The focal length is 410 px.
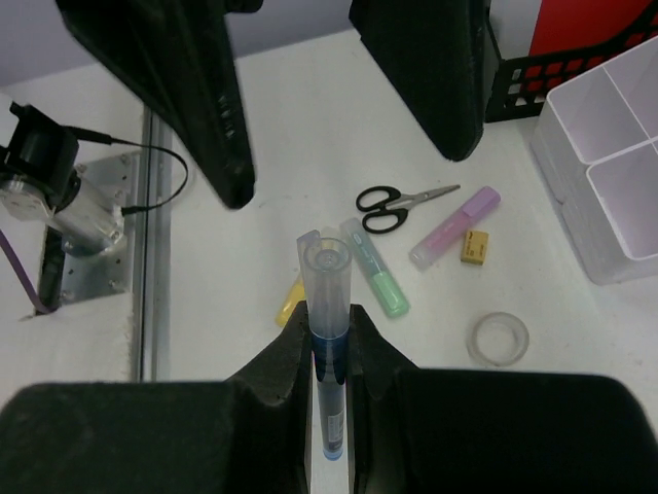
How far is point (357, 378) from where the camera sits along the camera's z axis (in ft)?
0.270

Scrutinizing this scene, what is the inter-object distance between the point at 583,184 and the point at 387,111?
246 mm

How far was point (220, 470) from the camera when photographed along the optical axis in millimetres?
37

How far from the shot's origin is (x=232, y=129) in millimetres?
84

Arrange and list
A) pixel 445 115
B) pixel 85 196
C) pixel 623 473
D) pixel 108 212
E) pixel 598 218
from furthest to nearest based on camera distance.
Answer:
pixel 108 212 → pixel 85 196 → pixel 598 218 → pixel 445 115 → pixel 623 473

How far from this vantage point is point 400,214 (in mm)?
444

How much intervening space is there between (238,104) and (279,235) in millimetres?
381

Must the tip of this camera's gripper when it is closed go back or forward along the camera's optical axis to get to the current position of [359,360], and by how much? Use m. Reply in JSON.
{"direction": "back", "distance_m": 0.057}

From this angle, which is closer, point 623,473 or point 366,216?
point 623,473

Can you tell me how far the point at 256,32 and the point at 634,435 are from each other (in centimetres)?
68.2

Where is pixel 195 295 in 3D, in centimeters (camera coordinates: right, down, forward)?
(-15.3, 5.1, 44.7)

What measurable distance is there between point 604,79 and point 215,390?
1.536ft

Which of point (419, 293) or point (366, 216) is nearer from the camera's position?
point (419, 293)

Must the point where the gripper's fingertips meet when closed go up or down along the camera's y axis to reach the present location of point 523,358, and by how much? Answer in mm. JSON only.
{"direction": "down", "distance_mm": 77}

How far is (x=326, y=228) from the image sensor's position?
45.6 cm

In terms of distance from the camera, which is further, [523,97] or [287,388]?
[523,97]

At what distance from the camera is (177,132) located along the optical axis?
103 mm

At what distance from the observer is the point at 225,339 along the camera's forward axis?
0.421 meters

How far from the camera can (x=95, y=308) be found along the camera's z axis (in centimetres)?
45.3

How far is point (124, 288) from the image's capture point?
45.6 centimetres

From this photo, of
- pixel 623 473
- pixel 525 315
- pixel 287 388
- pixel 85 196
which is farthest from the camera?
pixel 85 196

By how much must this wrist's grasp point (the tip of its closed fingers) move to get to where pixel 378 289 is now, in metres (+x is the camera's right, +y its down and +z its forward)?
(0.046, 0.016, 0.256)

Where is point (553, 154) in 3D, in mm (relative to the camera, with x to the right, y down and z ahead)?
(224, -97, 409)

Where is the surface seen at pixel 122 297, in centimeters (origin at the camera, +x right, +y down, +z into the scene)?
(-23.8, 5.4, 45.2)

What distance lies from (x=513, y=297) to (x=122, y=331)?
41.0 cm

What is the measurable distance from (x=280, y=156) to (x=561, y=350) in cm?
37.4

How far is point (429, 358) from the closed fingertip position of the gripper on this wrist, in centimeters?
26.4
